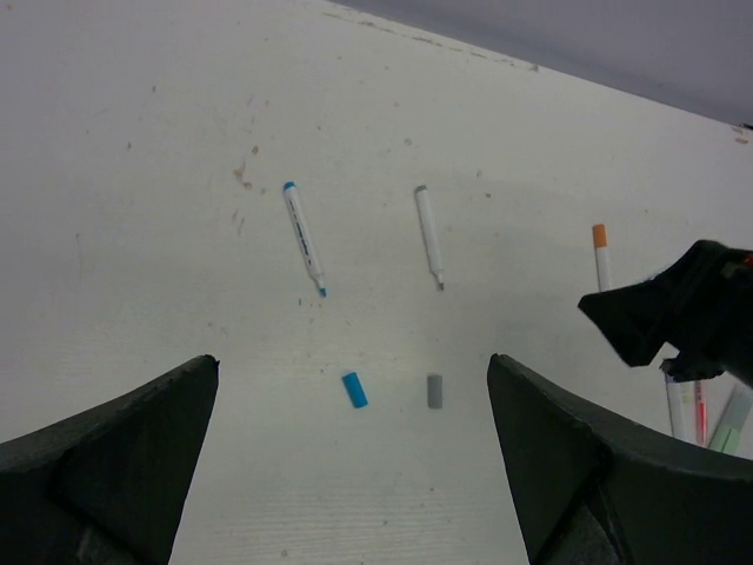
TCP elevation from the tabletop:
25.7 centimetres
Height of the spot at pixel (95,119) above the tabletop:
0.0 centimetres
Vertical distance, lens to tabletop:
40.0 centimetres
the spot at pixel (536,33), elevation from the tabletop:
2.8 centimetres
